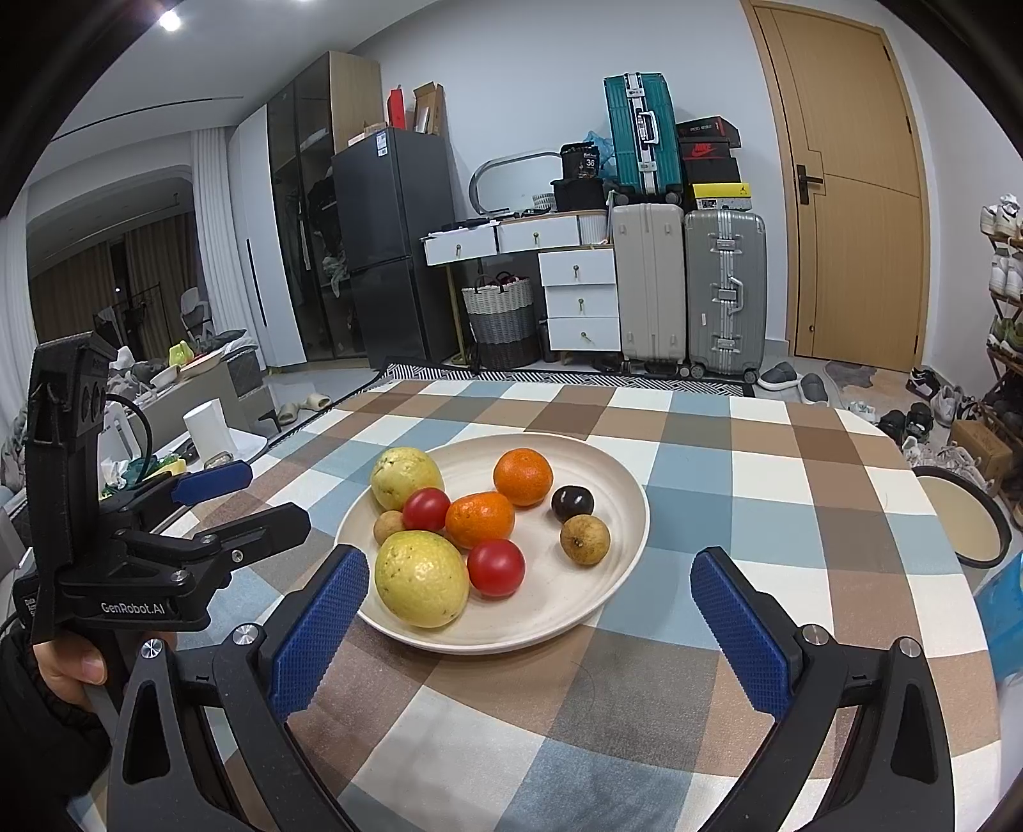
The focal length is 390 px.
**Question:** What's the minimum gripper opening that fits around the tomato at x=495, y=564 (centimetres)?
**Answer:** ~3.1 cm

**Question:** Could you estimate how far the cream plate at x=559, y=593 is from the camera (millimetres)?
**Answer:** ~212 mm

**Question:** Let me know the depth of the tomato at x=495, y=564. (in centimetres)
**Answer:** ~20.4 cm

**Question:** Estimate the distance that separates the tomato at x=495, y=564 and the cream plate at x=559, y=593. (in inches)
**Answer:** ~1.6 in

